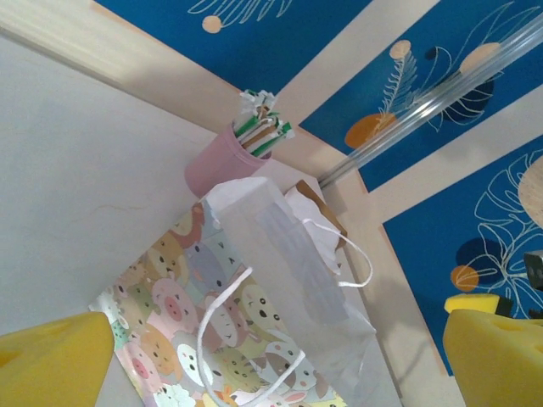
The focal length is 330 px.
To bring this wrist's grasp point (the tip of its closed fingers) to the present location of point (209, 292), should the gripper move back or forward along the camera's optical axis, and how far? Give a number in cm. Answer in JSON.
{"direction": "forward", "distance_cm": 20.5}

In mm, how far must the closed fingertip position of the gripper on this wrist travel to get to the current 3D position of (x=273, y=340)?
196

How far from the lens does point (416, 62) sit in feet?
2.72

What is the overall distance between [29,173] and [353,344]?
1.579 feet

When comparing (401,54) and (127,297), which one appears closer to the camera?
(127,297)

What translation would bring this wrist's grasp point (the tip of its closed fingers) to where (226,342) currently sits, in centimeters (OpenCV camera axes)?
(-4.3, 9.1, 20.8)

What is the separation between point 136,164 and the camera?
23.94 inches

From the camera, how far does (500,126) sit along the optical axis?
2.713 ft

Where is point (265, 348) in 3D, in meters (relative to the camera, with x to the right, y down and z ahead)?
(-0.005, 0.123, 0.280)

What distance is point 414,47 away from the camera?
78.8cm

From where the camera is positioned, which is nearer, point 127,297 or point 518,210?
point 127,297

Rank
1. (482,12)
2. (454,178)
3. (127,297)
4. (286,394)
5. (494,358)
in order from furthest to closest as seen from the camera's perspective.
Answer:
1. (454,178)
2. (482,12)
3. (127,297)
4. (286,394)
5. (494,358)

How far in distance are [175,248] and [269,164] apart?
671 mm

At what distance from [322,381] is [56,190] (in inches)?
17.35

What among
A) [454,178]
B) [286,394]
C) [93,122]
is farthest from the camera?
[454,178]

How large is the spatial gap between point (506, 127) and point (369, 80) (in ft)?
1.17

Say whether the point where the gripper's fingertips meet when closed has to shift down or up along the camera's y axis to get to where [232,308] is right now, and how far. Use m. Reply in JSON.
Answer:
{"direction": "down", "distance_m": 0.056}

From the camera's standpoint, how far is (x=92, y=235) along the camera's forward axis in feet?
1.57

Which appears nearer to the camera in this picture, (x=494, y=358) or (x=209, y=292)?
(x=494, y=358)

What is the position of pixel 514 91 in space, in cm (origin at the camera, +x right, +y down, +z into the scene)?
(60.5, -27.7, 82.3)

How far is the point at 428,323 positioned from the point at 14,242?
2.830ft

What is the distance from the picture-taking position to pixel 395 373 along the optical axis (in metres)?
0.85

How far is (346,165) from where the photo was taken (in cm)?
110.2

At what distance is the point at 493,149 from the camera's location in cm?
82.7

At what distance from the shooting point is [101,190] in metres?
0.53

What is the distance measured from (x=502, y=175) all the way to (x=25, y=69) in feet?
3.31

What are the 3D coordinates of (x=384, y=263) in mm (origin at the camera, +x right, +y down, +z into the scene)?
(321, 172, 949)
